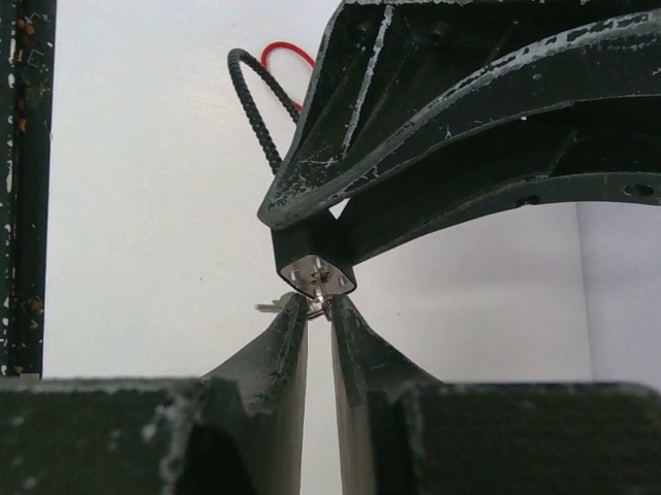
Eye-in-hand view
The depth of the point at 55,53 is 34.4 cm.
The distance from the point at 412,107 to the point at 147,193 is 29.5 cm.
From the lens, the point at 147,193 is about 36.8 cm away.
